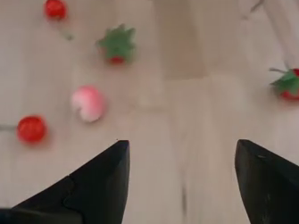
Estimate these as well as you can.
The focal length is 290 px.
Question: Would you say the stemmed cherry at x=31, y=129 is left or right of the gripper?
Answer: Left.

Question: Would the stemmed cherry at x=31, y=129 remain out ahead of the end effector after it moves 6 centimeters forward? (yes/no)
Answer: Yes.

